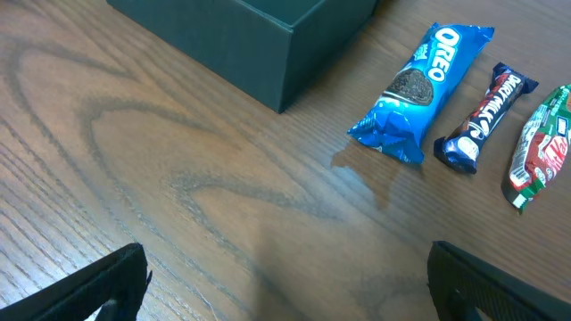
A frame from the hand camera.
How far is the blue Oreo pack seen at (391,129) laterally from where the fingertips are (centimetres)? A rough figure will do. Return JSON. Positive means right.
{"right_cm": 8}

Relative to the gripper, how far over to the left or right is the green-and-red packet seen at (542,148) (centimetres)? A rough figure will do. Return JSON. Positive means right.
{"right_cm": 19}

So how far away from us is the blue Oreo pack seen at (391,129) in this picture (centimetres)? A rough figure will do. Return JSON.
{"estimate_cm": 21}

